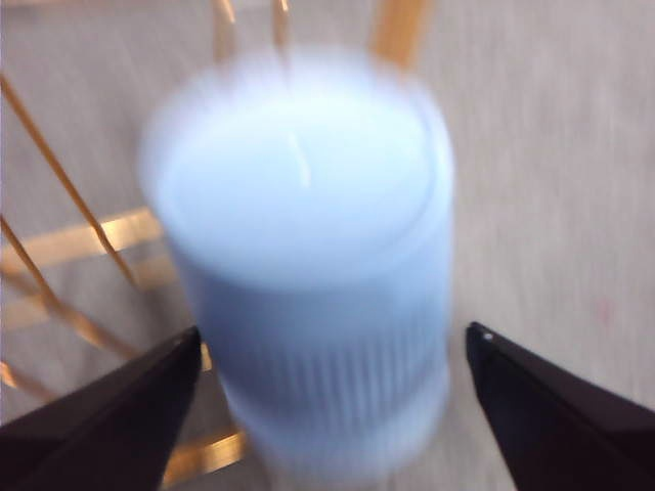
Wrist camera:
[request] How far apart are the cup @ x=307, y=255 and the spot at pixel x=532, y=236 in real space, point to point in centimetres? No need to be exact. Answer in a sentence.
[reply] Measured point to point, the cup @ x=307, y=255 and the spot at pixel x=532, y=236 are 22 centimeters apart.
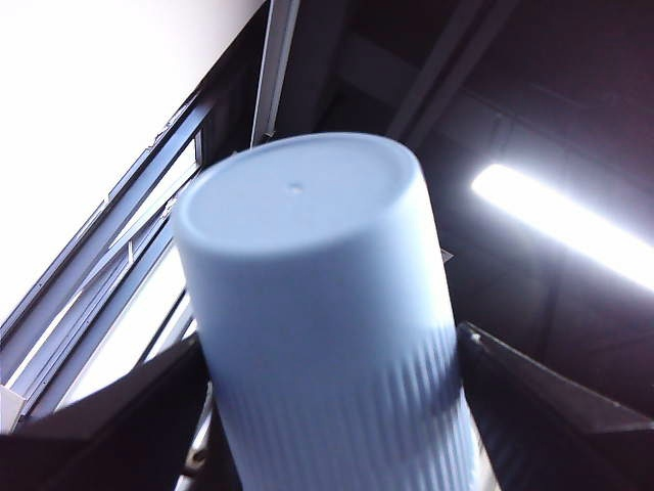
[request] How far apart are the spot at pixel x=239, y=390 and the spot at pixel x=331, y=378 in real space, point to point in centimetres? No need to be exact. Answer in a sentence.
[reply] Measured point to point, the spot at pixel x=239, y=390 and the spot at pixel x=331, y=378 are 2 centimeters apart.
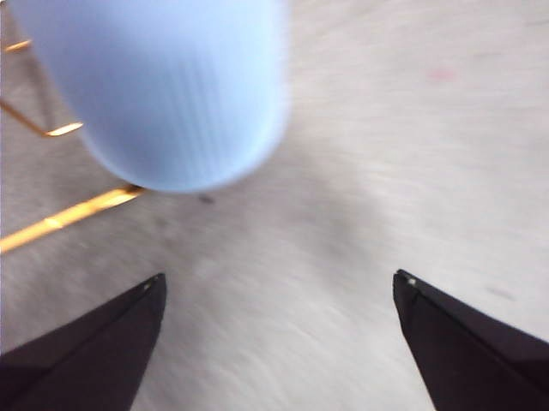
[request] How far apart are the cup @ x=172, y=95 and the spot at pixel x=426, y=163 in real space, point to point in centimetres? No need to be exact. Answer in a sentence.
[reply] Measured point to point, the cup @ x=172, y=95 and the spot at pixel x=426, y=163 are 17 centimeters apart.
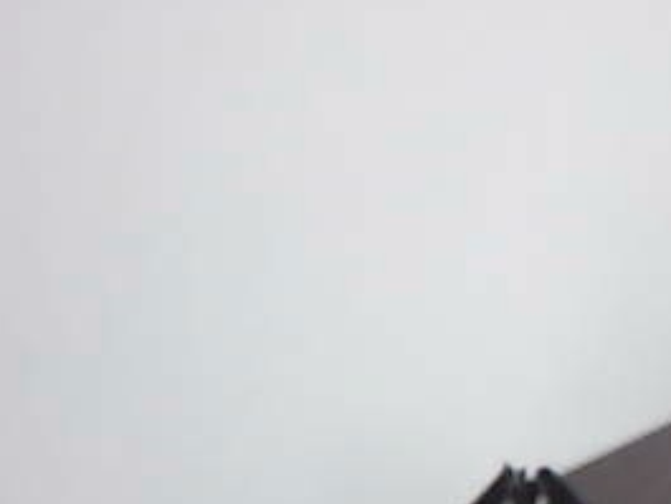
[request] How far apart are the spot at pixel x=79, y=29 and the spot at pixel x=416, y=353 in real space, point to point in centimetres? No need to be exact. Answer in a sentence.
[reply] Measured point to point, the spot at pixel x=79, y=29 and the spot at pixel x=416, y=353 are 30 centimeters apart.
